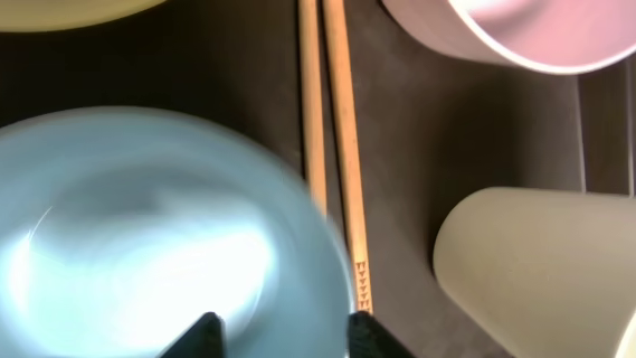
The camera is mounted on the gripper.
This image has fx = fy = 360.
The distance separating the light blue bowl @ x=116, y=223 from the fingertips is 6.7 centimetres.
